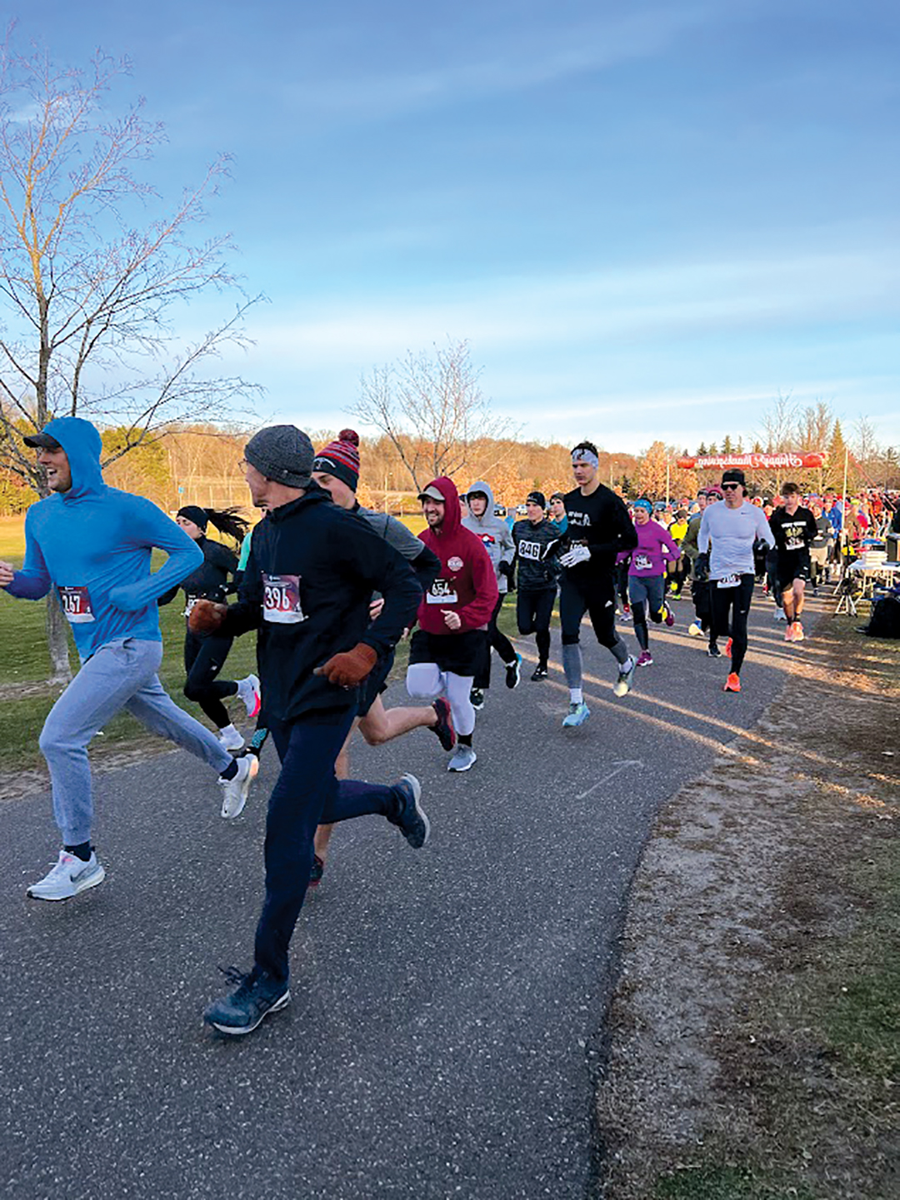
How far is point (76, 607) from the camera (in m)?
3.988
